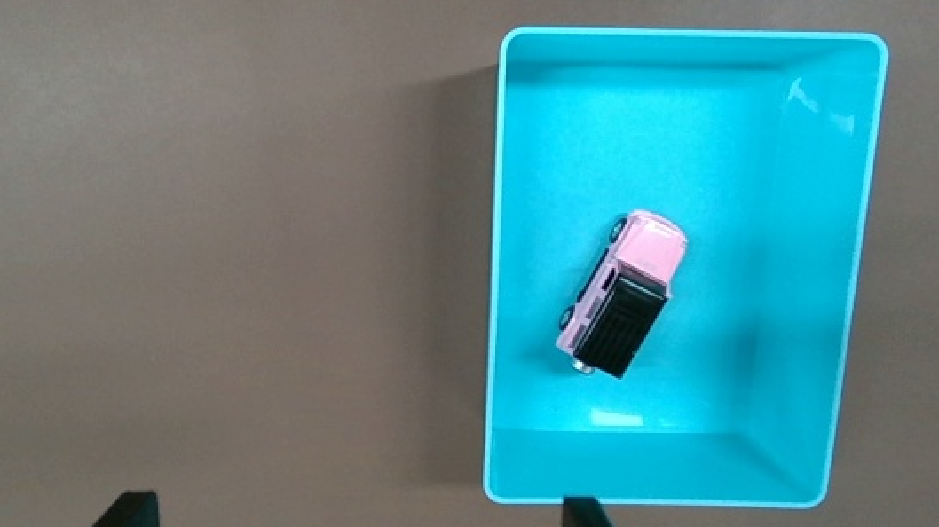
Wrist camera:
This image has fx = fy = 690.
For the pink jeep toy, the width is 54 mm.
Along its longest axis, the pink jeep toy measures 129 mm.
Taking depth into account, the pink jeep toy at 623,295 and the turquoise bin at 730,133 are 151 mm apart.
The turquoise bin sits 514 mm from the camera.
